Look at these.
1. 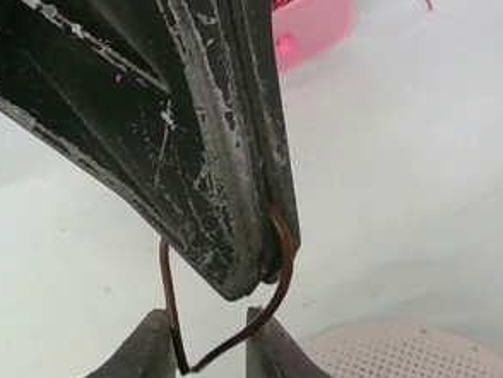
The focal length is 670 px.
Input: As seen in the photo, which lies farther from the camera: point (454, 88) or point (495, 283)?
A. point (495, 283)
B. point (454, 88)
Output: B
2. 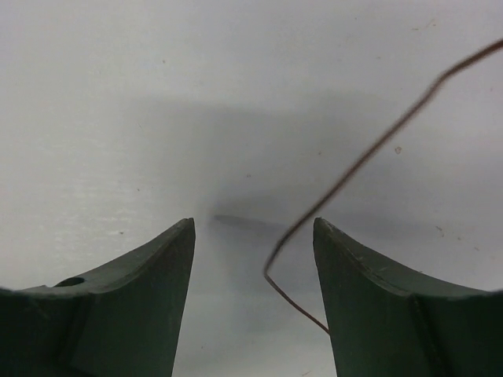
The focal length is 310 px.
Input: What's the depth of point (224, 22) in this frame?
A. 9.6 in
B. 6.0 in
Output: B
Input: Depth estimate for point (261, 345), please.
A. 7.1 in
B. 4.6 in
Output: A
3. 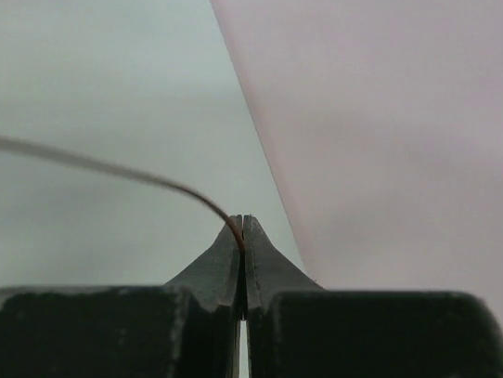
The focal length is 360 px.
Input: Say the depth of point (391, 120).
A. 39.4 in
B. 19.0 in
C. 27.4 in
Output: B
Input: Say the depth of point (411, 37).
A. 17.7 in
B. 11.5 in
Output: A
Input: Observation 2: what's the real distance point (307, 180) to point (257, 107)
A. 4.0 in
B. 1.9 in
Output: B
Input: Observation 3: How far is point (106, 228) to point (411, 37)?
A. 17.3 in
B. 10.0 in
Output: A
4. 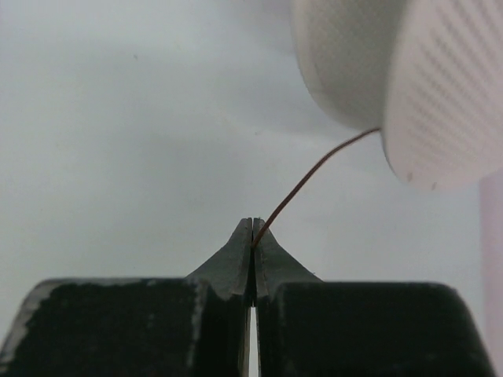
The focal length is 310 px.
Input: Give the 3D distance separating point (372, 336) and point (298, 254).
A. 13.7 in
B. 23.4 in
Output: A
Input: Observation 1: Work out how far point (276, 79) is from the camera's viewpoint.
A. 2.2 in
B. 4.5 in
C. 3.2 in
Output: B
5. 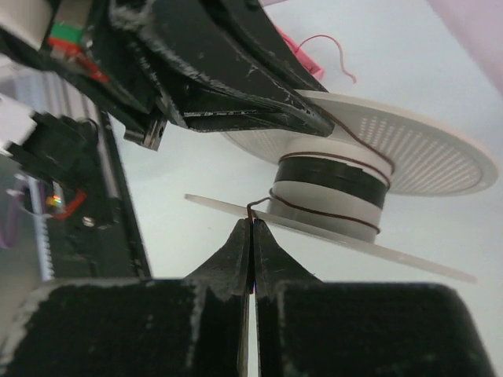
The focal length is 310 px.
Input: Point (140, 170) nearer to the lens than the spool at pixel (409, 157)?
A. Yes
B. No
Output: B
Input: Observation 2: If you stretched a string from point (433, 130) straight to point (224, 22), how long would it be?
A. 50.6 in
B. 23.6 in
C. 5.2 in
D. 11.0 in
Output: C
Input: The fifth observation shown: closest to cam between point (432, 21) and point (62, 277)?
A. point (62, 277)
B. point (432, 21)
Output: A
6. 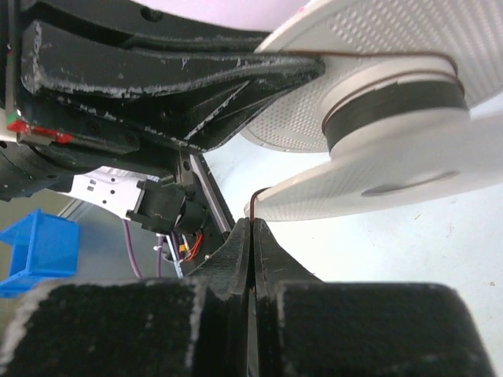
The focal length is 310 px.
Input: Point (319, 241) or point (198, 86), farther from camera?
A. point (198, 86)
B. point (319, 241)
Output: B
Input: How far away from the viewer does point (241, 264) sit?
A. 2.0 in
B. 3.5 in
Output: B
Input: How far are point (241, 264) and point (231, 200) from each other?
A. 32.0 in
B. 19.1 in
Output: B
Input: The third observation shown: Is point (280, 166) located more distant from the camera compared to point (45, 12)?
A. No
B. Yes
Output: B
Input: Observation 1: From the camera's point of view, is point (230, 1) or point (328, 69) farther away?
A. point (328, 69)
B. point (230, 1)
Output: A
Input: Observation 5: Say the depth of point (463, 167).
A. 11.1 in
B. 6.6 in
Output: B
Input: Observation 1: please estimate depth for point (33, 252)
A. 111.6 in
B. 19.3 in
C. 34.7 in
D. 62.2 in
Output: B
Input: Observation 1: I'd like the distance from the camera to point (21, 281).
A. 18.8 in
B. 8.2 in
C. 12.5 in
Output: A
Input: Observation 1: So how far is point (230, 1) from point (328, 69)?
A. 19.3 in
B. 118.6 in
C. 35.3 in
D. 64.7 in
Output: A
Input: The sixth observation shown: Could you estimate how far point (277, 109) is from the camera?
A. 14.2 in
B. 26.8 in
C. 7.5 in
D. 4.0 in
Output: C
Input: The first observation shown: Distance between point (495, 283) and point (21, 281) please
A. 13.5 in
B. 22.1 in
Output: A
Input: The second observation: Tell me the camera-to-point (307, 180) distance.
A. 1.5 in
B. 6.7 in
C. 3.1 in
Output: B
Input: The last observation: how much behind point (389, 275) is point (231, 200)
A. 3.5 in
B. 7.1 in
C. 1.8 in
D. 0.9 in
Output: B
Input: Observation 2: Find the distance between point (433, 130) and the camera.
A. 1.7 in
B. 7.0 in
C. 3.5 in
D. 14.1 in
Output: B
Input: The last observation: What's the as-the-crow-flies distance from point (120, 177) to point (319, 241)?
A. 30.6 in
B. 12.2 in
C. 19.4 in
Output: B
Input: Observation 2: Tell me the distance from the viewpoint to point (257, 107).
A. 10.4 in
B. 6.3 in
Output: B
